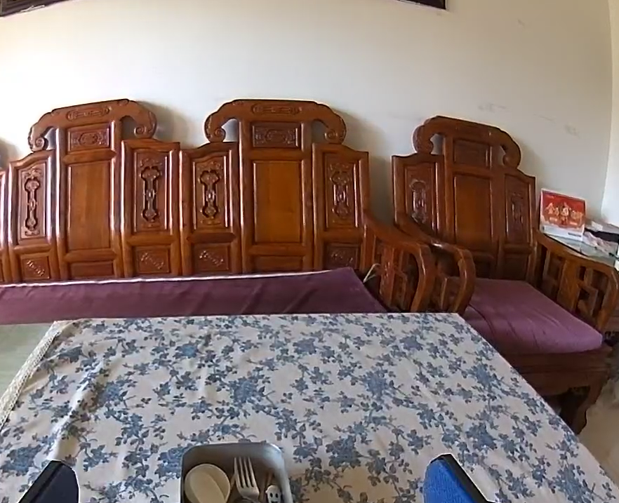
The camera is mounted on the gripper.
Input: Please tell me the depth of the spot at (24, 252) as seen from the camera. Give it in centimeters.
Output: 143.3
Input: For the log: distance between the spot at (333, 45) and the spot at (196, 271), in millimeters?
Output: 1039
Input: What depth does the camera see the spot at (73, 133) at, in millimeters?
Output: 1449
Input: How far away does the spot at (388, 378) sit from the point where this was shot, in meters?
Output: 0.750
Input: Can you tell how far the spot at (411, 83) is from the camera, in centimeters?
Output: 166.7
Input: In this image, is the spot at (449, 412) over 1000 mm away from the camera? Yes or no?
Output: no
